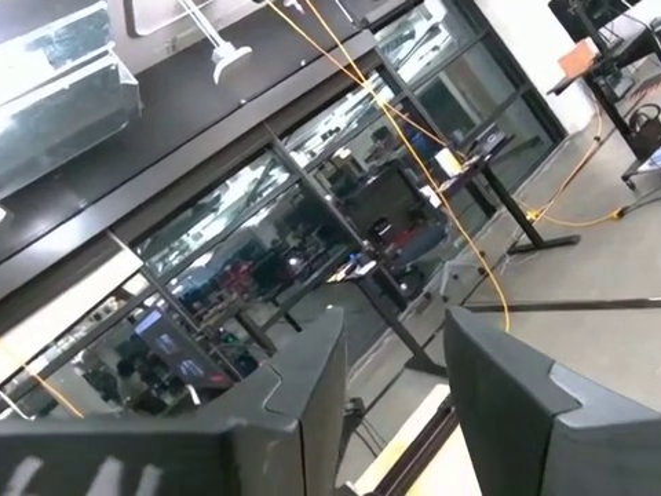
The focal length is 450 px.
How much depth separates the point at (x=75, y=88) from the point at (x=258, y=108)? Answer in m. 1.21 m
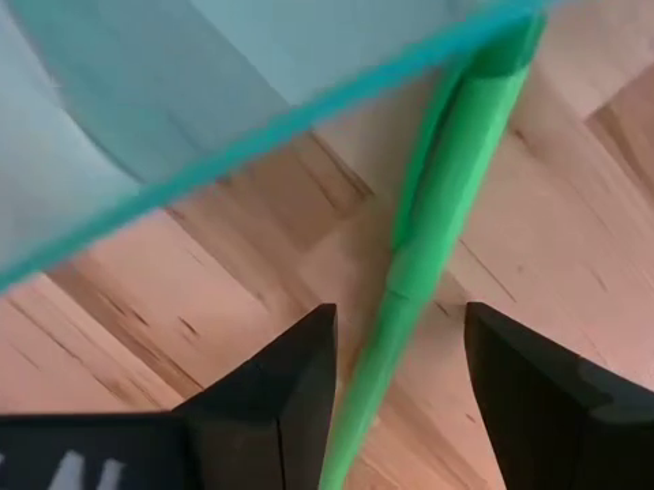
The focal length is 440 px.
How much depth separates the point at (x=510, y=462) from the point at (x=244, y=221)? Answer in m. 0.04 m
